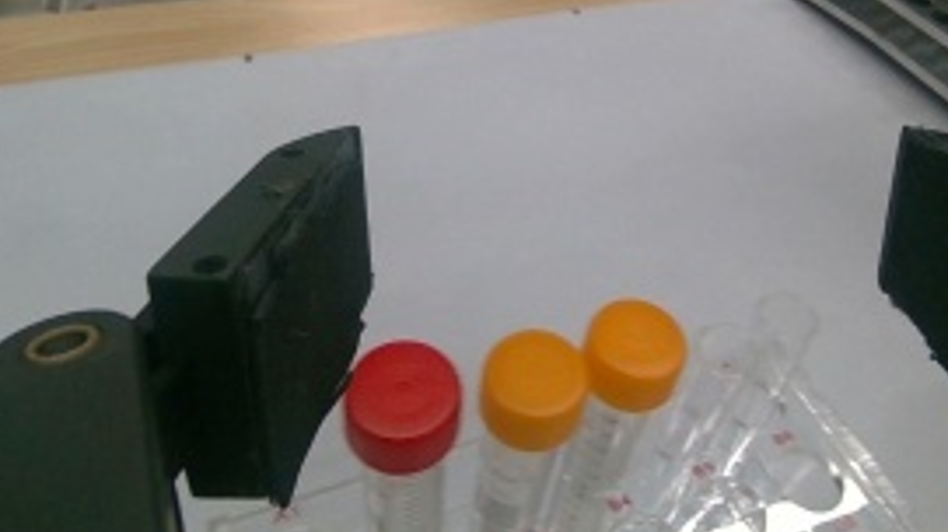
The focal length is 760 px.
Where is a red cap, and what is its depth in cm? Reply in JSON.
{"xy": [404, 400], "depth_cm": 13.1}
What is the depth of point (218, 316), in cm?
6.5
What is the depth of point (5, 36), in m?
0.430
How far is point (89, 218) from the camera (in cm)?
31.3
